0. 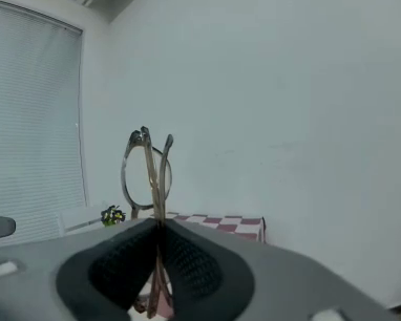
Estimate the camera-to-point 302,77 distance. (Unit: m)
0.610

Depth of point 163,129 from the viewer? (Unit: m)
0.922

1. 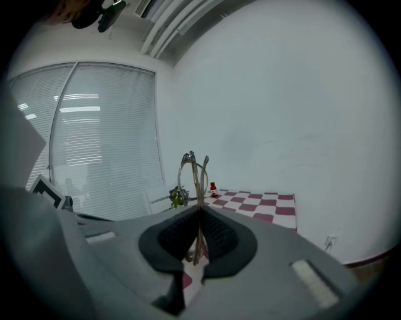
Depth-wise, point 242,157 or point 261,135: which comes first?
point 261,135

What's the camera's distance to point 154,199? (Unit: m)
0.806

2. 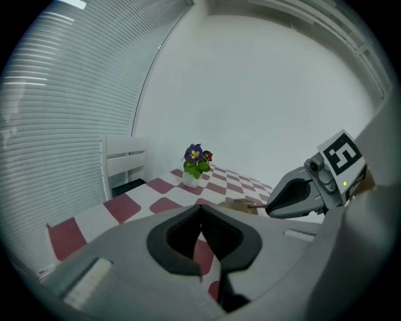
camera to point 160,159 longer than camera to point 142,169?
Yes.

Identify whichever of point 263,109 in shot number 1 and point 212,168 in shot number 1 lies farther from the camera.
point 212,168 in shot number 1

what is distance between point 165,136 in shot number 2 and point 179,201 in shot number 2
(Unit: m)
0.690

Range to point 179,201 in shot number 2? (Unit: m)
0.248

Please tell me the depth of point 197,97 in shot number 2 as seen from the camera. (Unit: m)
0.678

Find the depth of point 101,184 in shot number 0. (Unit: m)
1.008

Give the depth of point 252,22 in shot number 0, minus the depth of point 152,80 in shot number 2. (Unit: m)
0.139

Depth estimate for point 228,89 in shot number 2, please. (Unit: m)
0.606

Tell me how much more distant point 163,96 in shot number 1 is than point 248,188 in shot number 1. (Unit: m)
0.443

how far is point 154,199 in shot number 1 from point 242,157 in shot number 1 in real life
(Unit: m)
0.845

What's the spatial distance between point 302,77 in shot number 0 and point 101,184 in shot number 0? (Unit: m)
1.347

